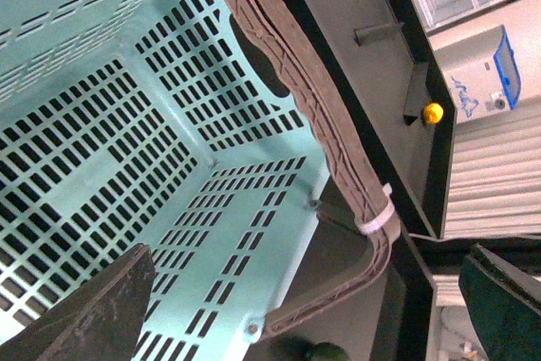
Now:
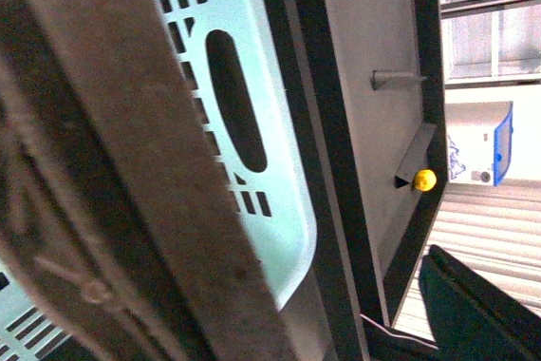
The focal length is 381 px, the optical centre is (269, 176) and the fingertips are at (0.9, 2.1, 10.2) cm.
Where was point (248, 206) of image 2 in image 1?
[286, 125]
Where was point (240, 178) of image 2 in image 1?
[275, 106]
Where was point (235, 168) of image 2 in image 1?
[271, 100]
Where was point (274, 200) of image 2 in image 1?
[301, 112]
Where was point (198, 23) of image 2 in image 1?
[222, 11]
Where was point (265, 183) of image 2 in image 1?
[292, 103]
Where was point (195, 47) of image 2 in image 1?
[224, 28]
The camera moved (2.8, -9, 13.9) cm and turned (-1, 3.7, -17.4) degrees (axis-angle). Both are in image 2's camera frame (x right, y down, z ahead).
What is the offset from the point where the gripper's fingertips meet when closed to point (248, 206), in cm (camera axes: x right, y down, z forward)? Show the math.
Same point in image 1: (286, 125)
Lens distortion: small
With the camera's turn undone = (286, 125) rotated by (1, -3.7, 17.4) degrees = (277, 122)
Parallax in y = 122 - 206 = -84 px
Pixels from centre = 122 - 176 = -54 px
Depth = (focal length * move down - pixels from centre * move ahead) / parallax = (381 * (-9) - (-54) * 13.9) / (-84) = (-3429 - (-750.6)) / (-84) = -2678.4 / (-84) = 31.9 cm
Right of the camera = (x - centre x) * depth / focal length = (248 - 269) * 31.9 / 381 = -1.8 cm
Down from the camera = (y - centre y) * depth / focal length = (206 - 176) * 31.9 / 381 = 2.5 cm
From the fingertips = (right, down, depth) - fingertips = (-1.8, 2.5, 31.9) - (0.9, 2.1, 10.2) = (-2.7, 0.4, 21.7) cm
If I closed now, would that point be between the fingertips? no
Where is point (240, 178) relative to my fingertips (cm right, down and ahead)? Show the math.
Same point in image 1: (275, 106)
Lens distortion: small
With the camera's turn undone = (275, 106) rotated by (1, -3.7, 17.4) degrees = (272, 101)
Parallax in y = 101 - 178 = -77 px
Pixels from centre = 101 - 176 = -75 px
Depth = (focal length * move down - pixels from centre * move ahead) / parallax = (381 * (-9) - (-75) * 13.9) / (-77) = (-3429 - (-1042.5)) / (-77) = -2386.5 / (-77) = 31.0 cm
Right of the camera = (x - centre x) * depth / focal length = (240 - 269) * 31.0 / 381 = -2.4 cm
Down from the camera = (y - centre y) * depth / focal length = (178 - 176) * 31.0 / 381 = 0.2 cm
From the fingertips = (right, down, depth) - fingertips = (-2.4, 0.2, 31.0) - (0.9, 2.1, 10.2) = (-3.3, -1.9, 20.8) cm
If I closed now, would that point be between the fingertips? no
